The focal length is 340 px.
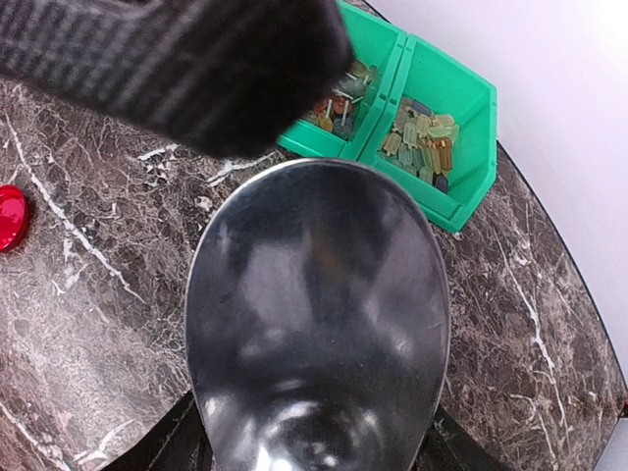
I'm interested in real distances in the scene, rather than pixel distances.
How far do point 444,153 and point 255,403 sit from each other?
0.343 m

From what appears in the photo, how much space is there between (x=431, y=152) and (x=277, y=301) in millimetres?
322

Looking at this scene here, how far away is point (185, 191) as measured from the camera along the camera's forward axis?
28.2 cm

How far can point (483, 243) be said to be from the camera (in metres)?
0.342

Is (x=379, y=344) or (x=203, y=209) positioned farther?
(x=203, y=209)

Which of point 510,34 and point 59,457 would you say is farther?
point 510,34

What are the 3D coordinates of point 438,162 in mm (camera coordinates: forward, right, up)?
(342, 146, 80)

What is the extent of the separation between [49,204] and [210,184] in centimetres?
15.7

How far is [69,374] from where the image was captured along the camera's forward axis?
0.210 metres

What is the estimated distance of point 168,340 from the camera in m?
0.241

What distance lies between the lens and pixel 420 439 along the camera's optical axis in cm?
7.1

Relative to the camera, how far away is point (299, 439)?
81mm

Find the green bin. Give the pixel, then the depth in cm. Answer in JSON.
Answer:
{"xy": [472, 147], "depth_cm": 31.6}

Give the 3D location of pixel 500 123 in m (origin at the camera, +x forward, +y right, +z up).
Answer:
(0.410, 0.283, 0.163)

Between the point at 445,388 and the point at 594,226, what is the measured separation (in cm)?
32.3

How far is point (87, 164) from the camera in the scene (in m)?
0.266

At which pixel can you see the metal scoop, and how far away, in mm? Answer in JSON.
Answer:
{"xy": [319, 325], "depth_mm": 74}

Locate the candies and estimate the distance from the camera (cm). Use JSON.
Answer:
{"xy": [417, 138], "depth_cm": 35.2}

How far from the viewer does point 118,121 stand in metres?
0.285

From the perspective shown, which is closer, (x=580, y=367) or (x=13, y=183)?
(x=13, y=183)
